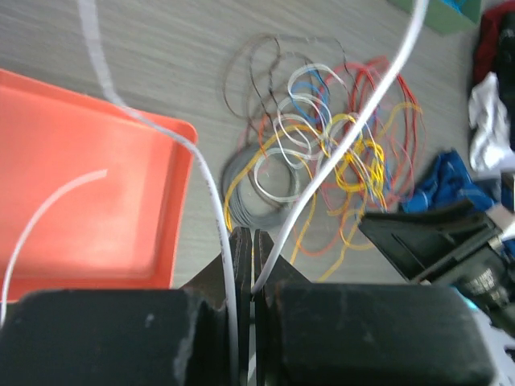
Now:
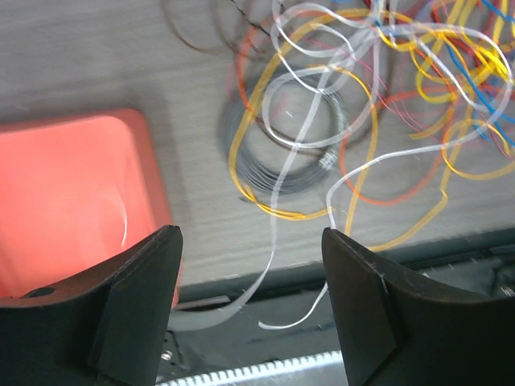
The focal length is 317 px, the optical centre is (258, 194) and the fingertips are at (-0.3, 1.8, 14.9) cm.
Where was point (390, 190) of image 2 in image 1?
[311, 246]
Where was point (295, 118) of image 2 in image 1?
[270, 178]
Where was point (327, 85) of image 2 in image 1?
[294, 163]
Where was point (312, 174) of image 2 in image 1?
[271, 220]
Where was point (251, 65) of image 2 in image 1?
[255, 136]
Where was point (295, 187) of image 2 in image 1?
[259, 226]
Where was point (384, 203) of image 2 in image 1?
[308, 254]
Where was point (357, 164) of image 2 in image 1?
[298, 221]
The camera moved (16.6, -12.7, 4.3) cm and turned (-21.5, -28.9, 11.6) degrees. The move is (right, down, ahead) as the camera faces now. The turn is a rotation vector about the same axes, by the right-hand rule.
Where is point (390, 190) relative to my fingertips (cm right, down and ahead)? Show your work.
Same point in image 1: (311, 246)
Lens distortion: small
Without the rotation = (311, 246) rotated by (21.5, 28.9, -11.6) degrees = (512, 86)
Shift in x = 512 - 390 = 122 px
Pixels from centre = 512 - 258 = 254 px
Depth = (focal length × move right - pixels from centre × move ahead) / shift = (317 × 16.6 - 254 × 4.3) / 122 = (5262.2 - 1092.2) / 122 = 4170 / 122 = 34.2 cm
Right of the camera ≈ 14.4 cm
Down from the camera ≈ -0.4 cm
Offset = (right, down, depth) - fingertips = (14.4, -0.4, 34.2) - (-0.3, 1.8, 14.9) = (14.7, -2.2, 19.3) cm
Would closing now pinch that exact spot? no
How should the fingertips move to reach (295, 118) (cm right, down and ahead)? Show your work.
Same point in image 1: (270, 178)
Lens distortion: small
Without the rotation = (270, 178) rotated by (21.5, 28.9, -11.6) degrees = (442, 11)
Shift in x = 442 - 295 = 147 px
Pixels from centre = 442 - 258 = 184 px
Depth = (focal length × move right - pixels from centre × move ahead) / shift = (317 × 16.6 - 184 × 4.3) / 147 = (5262.2 - 791.2) / 147 = 4471 / 147 = 30.4 cm
Right of the camera = (x - centre x) × depth / focal length = (295 - 258) × 30.4 / 317 = 3.5 cm
Down from the camera = (y - centre y) × depth / focal length = (118 - 194) × 30.4 / 317 = -7.3 cm
Offset = (right, down, depth) - fingertips = (3.5, -7.3, 30.4) - (-0.3, 1.8, 14.9) = (3.8, -9.1, 15.5) cm
Would closing now pinch that exact spot? no
